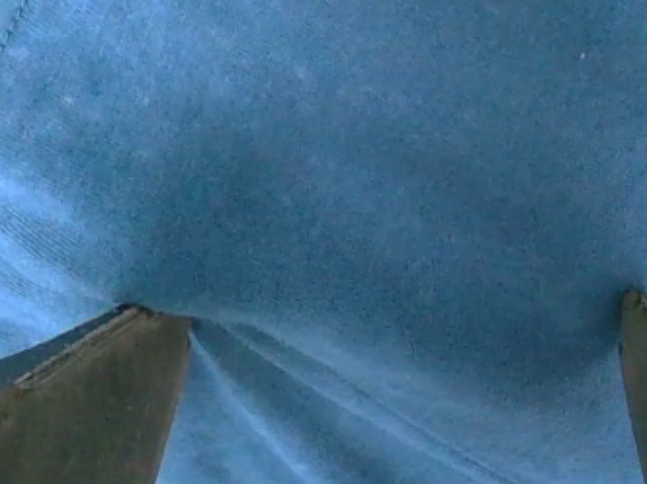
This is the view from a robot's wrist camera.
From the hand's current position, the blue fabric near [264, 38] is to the left.
